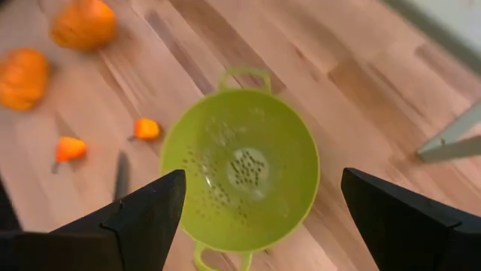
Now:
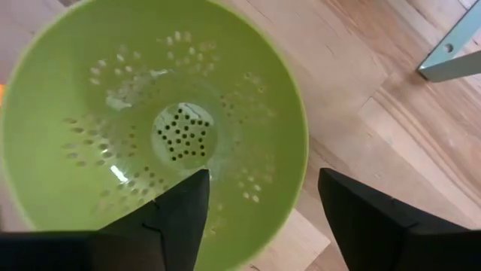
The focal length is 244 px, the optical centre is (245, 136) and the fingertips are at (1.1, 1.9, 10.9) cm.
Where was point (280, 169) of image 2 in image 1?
[301, 198]
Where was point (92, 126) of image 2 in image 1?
[197, 153]
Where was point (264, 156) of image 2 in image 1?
[294, 190]
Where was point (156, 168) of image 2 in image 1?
[225, 186]
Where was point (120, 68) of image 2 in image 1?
[221, 123]
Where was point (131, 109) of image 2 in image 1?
[219, 147]
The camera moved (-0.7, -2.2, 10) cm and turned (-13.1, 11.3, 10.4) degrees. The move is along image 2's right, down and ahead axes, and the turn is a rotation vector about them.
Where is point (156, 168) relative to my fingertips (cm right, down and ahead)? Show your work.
In image 1: (225, 186)
Lens distortion: small
With the camera's turn undone = (225, 186) rotated by (13.1, -11.3, -10.4) degrees = (181, 138)
Shift in y = 138 - 168 = -30 px
Pixels from centre = 138 - 136 = 2 px
Depth = (focal length * move down - pixels from centre * move ahead) / shift = (244 * (-2.2) - 2 * 10) / (-30) = (-536.8 - 20) / (-30) = -556.8 / (-30) = 18.6 cm
Right of the camera = (x - centre x) * depth / focal length = (156 - 245) * 18.6 / 244 = -6.8 cm
Down from the camera = (y - centre y) * depth / focal length = (168 - 136) * 18.6 / 244 = 2.4 cm
From the fingertips = (right, down, depth) - fingertips = (-6.8, 2.4, 18.6) - (1.1, 1.9, 10.9) = (-7.9, 0.5, 7.7) cm
Between the fingers? no
